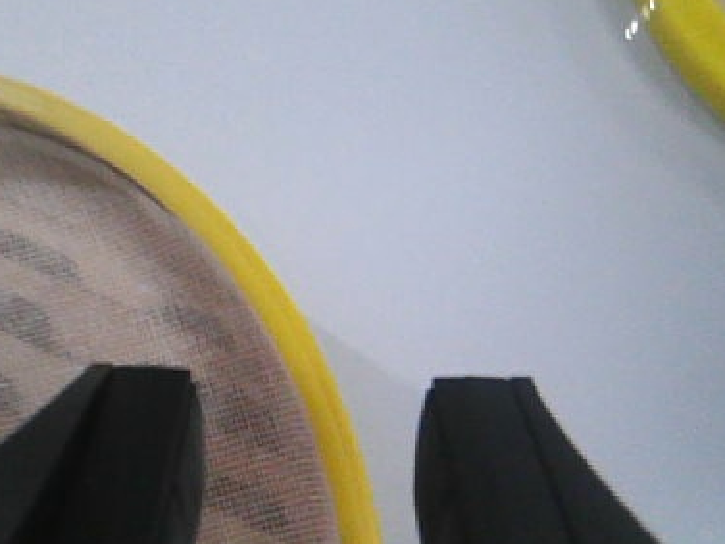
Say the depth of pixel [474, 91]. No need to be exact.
13 in
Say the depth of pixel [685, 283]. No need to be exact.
12 in
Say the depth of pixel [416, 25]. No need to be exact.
13 in
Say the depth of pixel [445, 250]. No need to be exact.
12 in
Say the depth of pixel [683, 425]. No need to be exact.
12 in
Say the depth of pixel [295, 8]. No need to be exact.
13 in
